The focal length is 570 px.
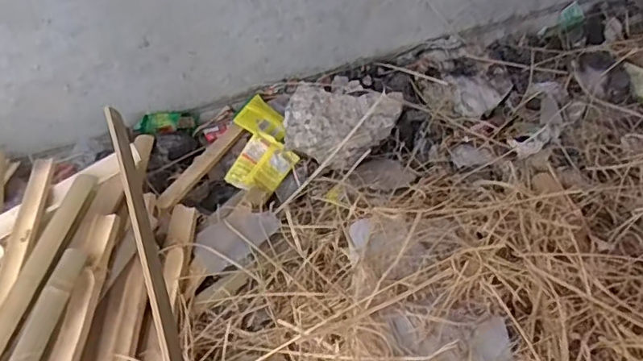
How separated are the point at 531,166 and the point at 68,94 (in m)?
0.862

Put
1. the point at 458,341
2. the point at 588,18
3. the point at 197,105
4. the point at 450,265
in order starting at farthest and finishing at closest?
the point at 588,18 → the point at 197,105 → the point at 450,265 → the point at 458,341

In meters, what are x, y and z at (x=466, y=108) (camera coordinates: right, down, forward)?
(0.288, -0.143, 1.121)

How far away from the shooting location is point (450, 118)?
3.643 ft

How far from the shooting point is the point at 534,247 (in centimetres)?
78.4

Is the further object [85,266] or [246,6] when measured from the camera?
[246,6]

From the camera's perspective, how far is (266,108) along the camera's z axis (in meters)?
1.152

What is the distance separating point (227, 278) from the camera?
90.6 centimetres

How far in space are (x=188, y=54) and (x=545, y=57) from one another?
2.595ft

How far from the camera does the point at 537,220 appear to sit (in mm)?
811

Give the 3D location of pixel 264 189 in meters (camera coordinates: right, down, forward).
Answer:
(-0.105, 0.017, 1.042)

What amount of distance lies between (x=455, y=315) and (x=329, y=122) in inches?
17.65

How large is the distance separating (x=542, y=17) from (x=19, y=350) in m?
1.226

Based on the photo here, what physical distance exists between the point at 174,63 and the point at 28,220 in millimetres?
407

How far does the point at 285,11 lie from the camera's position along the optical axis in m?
1.098

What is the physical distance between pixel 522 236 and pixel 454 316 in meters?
0.159

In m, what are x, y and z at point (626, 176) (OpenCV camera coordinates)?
(0.522, -0.006, 0.969)

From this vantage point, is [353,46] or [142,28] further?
[353,46]

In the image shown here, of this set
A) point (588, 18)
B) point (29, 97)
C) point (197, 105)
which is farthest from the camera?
point (588, 18)

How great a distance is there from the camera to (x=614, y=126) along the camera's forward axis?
1103mm

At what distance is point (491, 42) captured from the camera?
1.291 m

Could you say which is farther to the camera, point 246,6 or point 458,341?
point 246,6

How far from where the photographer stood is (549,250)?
0.782 metres
